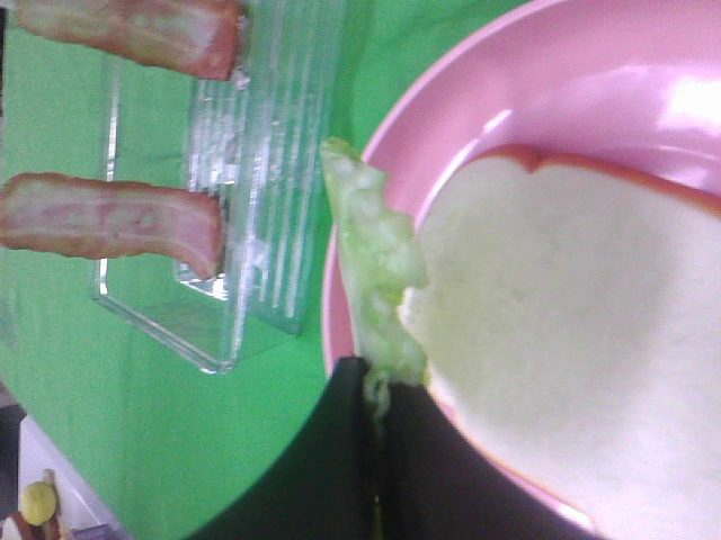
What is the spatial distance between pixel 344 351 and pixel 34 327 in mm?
430

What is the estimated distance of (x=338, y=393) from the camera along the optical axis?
0.10 m

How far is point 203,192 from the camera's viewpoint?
33.0 centimetres

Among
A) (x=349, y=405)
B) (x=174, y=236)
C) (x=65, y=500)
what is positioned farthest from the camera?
(x=65, y=500)

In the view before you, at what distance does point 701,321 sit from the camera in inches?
5.68

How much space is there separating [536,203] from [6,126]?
55.4 cm

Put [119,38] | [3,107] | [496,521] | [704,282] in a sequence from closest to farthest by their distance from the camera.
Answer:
[496,521] < [704,282] < [119,38] < [3,107]

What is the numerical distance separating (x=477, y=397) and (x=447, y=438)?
112 millimetres

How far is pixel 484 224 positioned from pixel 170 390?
0.892 feet

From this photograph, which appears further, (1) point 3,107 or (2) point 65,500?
(2) point 65,500

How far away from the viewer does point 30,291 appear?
0.54 metres

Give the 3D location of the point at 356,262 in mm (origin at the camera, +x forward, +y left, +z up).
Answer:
(115, 1, -3)

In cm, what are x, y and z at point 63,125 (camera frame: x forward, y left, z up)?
(46.0, 24.0, 10.1)

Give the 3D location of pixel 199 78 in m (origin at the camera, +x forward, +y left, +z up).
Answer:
(0.318, 0.090, 0.096)

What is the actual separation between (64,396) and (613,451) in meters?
0.47

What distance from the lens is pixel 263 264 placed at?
0.30 m

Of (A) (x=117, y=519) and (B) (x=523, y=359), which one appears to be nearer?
(B) (x=523, y=359)

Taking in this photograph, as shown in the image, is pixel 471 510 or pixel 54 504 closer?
pixel 471 510

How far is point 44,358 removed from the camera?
522mm

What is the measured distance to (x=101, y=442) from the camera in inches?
17.79

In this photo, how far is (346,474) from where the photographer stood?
0.244 ft

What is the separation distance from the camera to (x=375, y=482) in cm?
9.6

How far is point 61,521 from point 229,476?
1.01 meters
